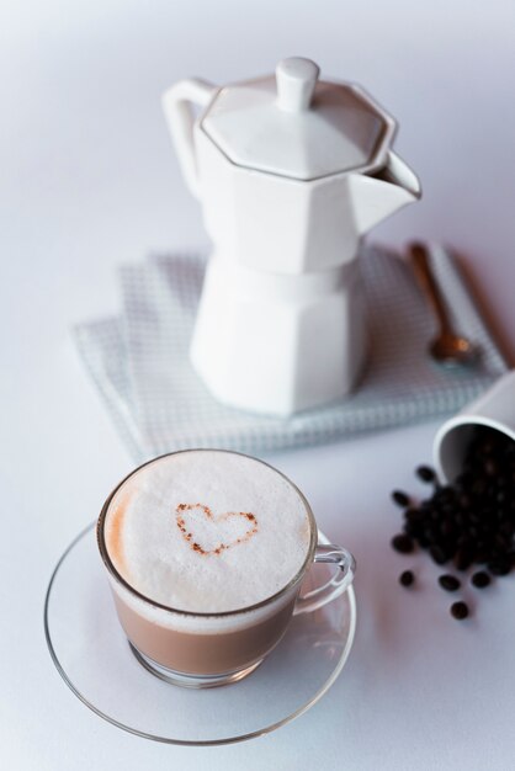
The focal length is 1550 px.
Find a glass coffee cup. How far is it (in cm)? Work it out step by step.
Location: (211, 563)
Edges: (206, 450), (216, 684)
Size in pixels = √((216 − 206)² + (684 − 450)²) = 234 px
Physical size ≈ 10.3 cm
Depth = focal length × physical size ÷ size in pixels = 1550 × 10.3 ÷ 234 = 68.2 cm
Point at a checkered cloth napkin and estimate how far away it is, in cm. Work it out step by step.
Location: (200, 420)
Edges: (89, 372), (499, 354)
Size in pixels = √((499 − 89)² + (372 − 354)²) = 410 px
Physical size ≈ 23.5 cm
Depth = focal length × physical size ÷ size in pixels = 1550 × 23.5 ÷ 410 = 88.8 cm
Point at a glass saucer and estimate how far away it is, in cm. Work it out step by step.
Location: (173, 705)
Edges: (47, 641), (330, 685)
Size in pixels = √((330 − 47)² + (685 − 641)²) = 286 px
Physical size ≈ 13.1 cm
Depth = focal length × physical size ÷ size in pixels = 1550 × 13.1 ÷ 286 = 71.0 cm
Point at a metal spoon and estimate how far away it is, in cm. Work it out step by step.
Location: (446, 335)
Edges: (414, 243), (458, 365)
Size in pixels = √((458 − 414)² + (365 − 243)²) = 130 px
Physical size ≈ 7.6 cm
Depth = focal length × physical size ÷ size in pixels = 1550 × 7.6 ÷ 130 = 90.6 cm
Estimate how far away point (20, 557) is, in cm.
77.3
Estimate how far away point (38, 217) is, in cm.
99.8
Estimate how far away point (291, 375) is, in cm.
84.5
